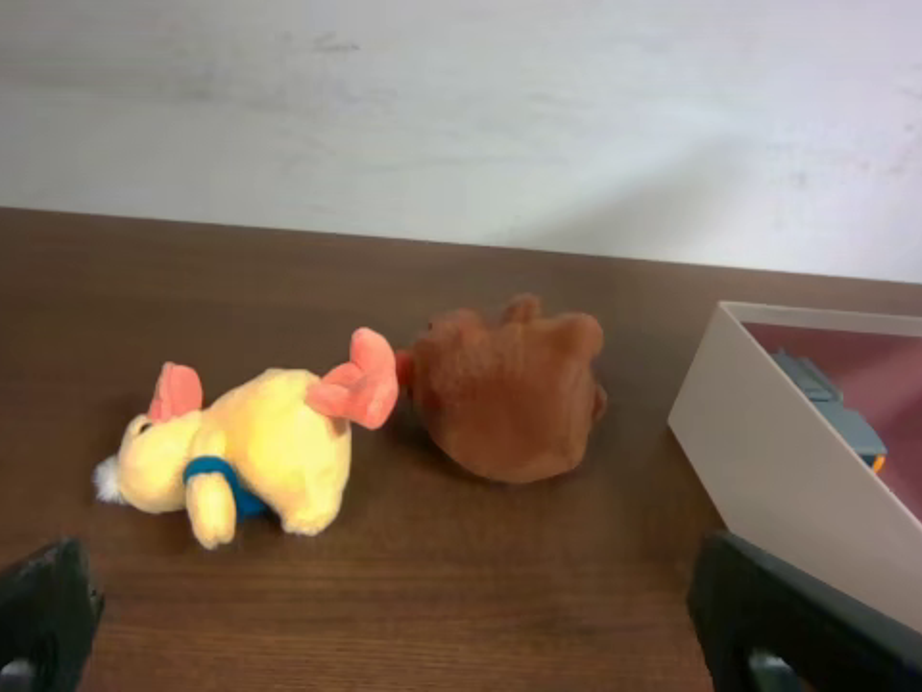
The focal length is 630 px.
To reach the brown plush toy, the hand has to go right.
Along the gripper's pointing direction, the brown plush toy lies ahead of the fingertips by 21.3 centimetres.
